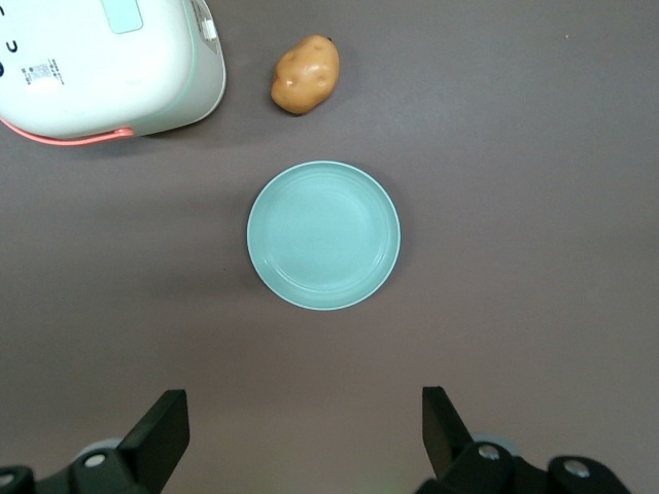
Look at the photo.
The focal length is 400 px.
Prompt: Is the mint plate seen at (324, 234) less than 0.2 m from where the fingers end? Yes or no?
Response: No.

